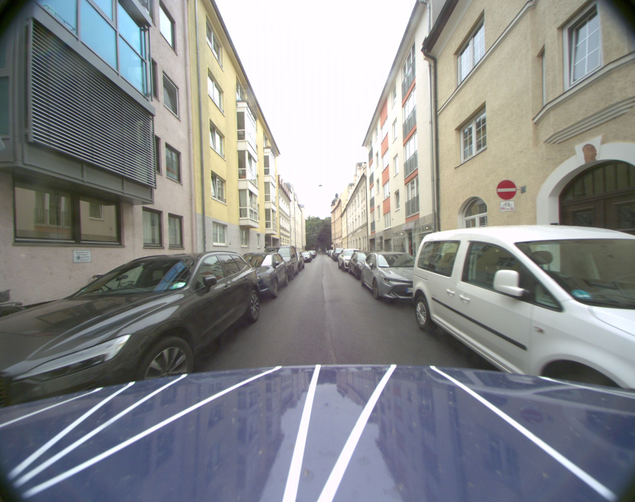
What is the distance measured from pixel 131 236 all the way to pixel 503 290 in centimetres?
882

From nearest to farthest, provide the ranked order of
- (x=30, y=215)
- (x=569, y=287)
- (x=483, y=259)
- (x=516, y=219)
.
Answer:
1. (x=483, y=259)
2. (x=569, y=287)
3. (x=30, y=215)
4. (x=516, y=219)

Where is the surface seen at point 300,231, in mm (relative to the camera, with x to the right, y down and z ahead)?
(-4660, -5886, 58748)

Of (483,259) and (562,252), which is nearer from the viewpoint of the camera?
(562,252)

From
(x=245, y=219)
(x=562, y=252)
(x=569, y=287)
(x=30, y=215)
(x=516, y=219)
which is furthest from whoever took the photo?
(x=245, y=219)

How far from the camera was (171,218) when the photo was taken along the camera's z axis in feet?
28.3

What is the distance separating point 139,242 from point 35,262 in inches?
102

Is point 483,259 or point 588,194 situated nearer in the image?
point 483,259

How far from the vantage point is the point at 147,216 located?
7.54m

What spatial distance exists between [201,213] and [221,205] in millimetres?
2355

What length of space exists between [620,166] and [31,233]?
1208cm

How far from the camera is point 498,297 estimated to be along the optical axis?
2.06 meters

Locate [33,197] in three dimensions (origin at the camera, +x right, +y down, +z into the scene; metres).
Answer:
(-6.17, -1.21, 4.83)

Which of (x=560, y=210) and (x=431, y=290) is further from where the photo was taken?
(x=560, y=210)

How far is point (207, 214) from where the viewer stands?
11.2 meters

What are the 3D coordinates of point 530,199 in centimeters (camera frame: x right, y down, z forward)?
(587, -148, 617)

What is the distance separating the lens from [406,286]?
235 inches

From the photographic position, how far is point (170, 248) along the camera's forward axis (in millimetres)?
8637

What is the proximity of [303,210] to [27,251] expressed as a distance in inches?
2383

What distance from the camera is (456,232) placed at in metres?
9.64

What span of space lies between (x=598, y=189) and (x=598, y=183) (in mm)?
142

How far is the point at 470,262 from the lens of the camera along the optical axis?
2.85 metres

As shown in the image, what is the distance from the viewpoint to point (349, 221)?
47.5 meters
